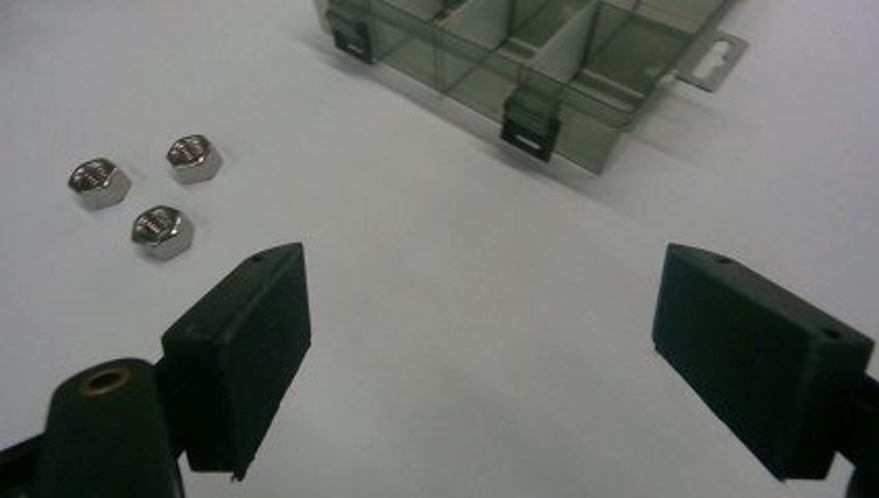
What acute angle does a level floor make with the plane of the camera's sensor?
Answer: approx. 30°
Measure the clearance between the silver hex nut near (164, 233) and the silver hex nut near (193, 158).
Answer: approx. 2.3 centimetres
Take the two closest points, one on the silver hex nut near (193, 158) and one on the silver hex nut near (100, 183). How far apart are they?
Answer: approx. 2.2 centimetres
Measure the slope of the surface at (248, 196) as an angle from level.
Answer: approx. 0°
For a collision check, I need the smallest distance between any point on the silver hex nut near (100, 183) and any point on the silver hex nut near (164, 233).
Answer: approx. 3.0 centimetres
